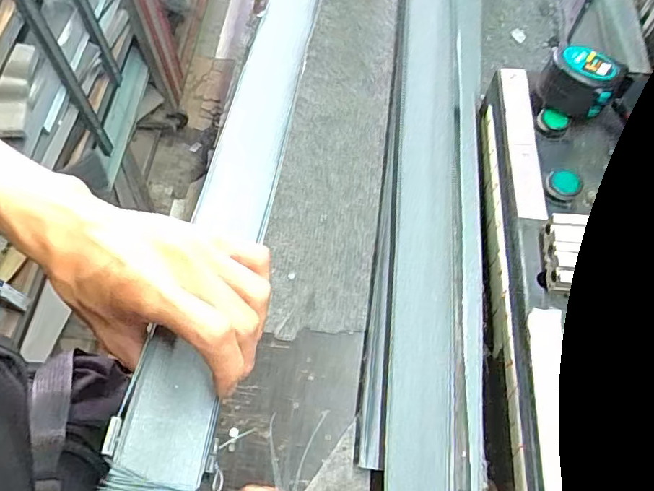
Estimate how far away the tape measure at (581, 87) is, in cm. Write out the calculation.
Edge pixels: (545, 66), (612, 99)
Actual size ≈ 6.7 cm
Apparent size = √((612 − 545)² + (99 − 66)²) = 75 px
Focal length ≈ 500 px
Depth = focal length × actual size / apparent size = 500 × 6.7 / 75 = 44.7 cm
